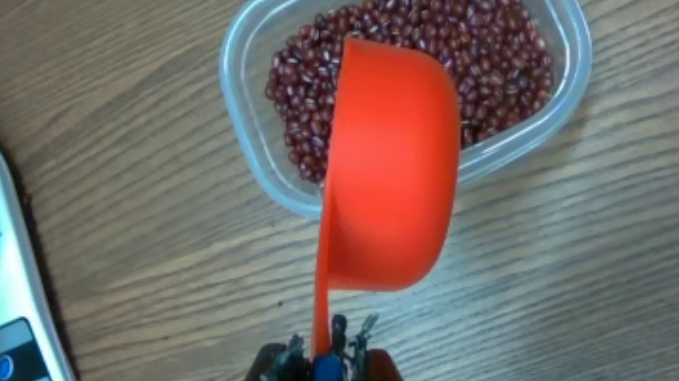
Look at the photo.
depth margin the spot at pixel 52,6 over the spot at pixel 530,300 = 89 millimeters
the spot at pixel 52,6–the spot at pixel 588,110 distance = 344 millimeters
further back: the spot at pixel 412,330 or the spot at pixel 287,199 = The spot at pixel 412,330
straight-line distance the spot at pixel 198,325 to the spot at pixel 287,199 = 130 millimeters
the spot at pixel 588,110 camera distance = 313 millimeters
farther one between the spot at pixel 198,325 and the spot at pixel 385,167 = The spot at pixel 198,325
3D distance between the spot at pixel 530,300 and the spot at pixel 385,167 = 222 millimeters
